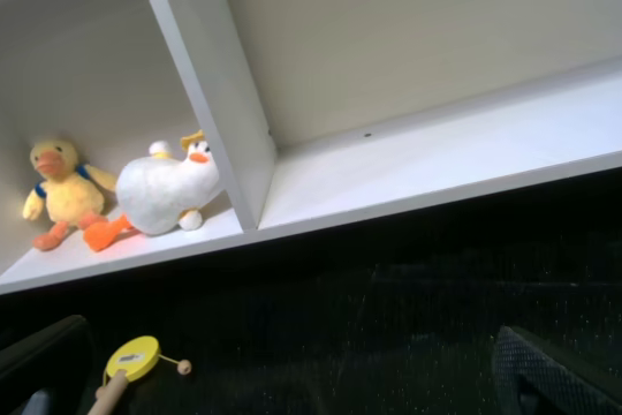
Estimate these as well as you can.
(1) which way does the wooden handle at pixel [114, 393] move in the image to get to the yellow plush duck at pixel [68, 190], up or down?
Solution: up
(2) In image coordinates, is the end effector's position right of the wooden handle at pixel [114, 393]?
Solution: yes
(3) For lining up with the white plush duck at pixel [167, 186], which lateral direction is correct for the gripper?
Solution: left
(4) Going by the photo, to move the white plush duck at pixel [167, 186] to where the yellow plush duck at pixel [68, 190] is, would you go right or left?
Solution: left
(5) Considering only the image's vertical axis, to reach the white plush duck at pixel [167, 186], which way does the wooden handle at pixel [114, 393] need to move?
Solution: up
(6) Would the fingertips overshoot the yellow plush duck at pixel [68, 190] if the gripper advanced 190 millimeters?
Solution: no
